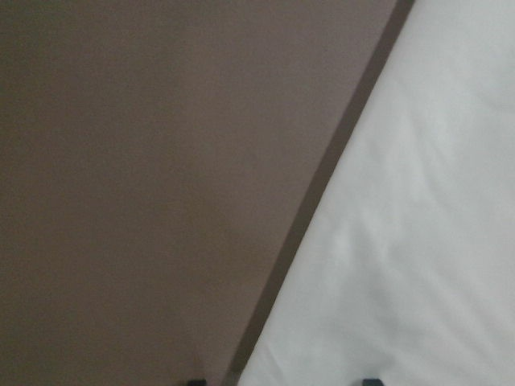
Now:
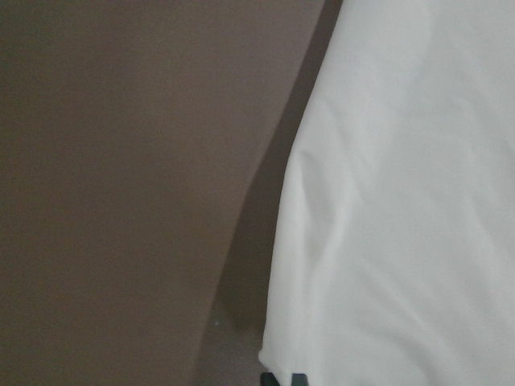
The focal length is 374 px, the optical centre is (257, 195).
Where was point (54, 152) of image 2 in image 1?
[80, 155]
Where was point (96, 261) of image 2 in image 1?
[120, 287]
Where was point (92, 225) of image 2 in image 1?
[119, 244]
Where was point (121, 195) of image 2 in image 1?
[154, 210]
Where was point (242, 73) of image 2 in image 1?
[304, 75]
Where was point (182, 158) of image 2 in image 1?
[228, 171]
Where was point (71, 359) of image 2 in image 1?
out of view
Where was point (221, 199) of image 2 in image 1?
[271, 223]
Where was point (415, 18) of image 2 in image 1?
[511, 21]
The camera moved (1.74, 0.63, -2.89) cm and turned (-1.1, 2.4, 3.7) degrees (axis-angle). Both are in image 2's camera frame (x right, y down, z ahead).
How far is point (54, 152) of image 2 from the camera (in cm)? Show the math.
In image 1: (80, 155)
Lens distortion: small
Corrected for the turn = (80, 155) rotated by (1.1, -2.4, -3.7) degrees = (58, 159)
Parallax in y = 159 - 152 = 7 px, too small to triangulate
Depth by eye: about 17.2 cm
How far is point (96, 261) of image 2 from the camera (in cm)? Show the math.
In image 1: (120, 287)
Lens distortion: small
Corrected for the turn = (120, 287) rotated by (1.1, -2.4, -3.7) degrees = (109, 290)
Parallax in y = 290 - 261 = 29 px
Pixels from centre = 290 - 195 = 95 px
Depth = (focal length * move down - pixels from centre * move ahead) / parallax = (374 * 0.63 - 95 * (-2.89)) / 29 = (235.62 - (-274.55)) / 29 = 510.17 / 29 = 17.6 cm
